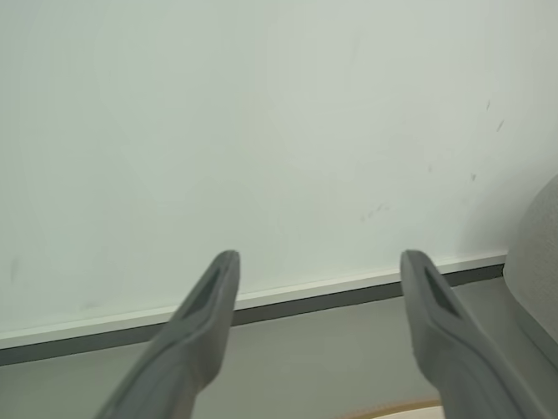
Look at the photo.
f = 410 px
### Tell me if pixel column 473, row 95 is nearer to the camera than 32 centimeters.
No.

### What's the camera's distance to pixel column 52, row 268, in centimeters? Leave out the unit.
63.7

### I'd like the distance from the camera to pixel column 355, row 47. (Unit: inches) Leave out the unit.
22.0

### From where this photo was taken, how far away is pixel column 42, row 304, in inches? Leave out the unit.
26.1

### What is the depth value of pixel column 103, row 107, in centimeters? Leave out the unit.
54.7

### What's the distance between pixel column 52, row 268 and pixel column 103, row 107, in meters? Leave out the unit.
0.266

